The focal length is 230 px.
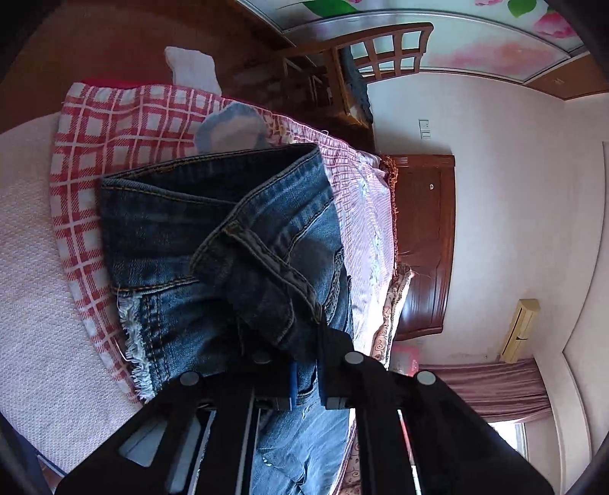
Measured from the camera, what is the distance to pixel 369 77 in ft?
3.891

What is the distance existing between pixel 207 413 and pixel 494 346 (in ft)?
10.244

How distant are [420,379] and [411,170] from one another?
1.897 m

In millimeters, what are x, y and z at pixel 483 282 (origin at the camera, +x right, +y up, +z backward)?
(1755, -261, -1787)

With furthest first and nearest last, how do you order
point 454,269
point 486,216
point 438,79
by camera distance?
point 454,269, point 486,216, point 438,79

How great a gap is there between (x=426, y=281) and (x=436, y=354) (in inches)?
40.44

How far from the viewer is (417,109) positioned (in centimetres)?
148.7

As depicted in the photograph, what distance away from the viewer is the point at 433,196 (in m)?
1.663

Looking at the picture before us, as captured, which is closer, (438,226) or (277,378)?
(277,378)

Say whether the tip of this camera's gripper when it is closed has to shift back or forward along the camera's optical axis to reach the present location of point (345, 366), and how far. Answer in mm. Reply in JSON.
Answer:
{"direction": "back", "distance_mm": 55}

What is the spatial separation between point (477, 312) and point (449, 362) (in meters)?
0.754

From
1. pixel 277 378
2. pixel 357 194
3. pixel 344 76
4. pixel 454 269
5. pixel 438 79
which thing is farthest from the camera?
pixel 454 269

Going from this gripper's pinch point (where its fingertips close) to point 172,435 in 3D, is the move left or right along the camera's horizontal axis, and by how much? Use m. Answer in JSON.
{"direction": "left", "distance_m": 0.035}

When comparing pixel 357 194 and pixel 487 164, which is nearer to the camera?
pixel 357 194

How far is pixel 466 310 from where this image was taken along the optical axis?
6.368 ft

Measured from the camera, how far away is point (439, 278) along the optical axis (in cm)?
190.6

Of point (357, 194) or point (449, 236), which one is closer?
point (357, 194)

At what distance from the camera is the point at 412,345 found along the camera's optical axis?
206.1cm

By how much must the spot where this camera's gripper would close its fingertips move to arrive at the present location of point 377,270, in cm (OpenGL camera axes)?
(33.1, -3.1, -90.1)

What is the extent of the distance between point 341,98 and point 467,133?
4.765ft

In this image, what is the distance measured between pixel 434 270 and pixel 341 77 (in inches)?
69.33

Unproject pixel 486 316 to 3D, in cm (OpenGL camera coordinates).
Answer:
(194.0, -64.8, -187.4)

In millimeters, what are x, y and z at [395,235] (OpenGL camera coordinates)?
(599, 132, -1459)

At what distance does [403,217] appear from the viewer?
176.3cm

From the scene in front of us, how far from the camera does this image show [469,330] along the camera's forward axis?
6.544ft

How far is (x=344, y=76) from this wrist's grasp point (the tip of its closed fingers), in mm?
972

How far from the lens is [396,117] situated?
1.577 metres
